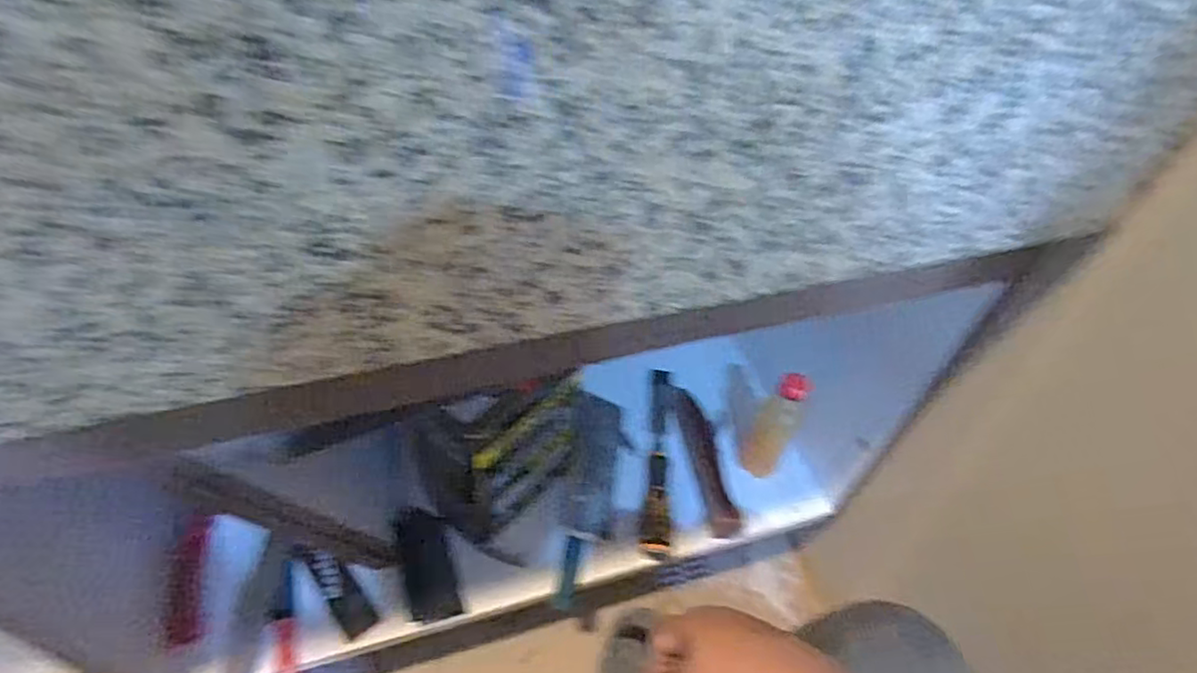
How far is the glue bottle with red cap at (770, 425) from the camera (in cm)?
80.1
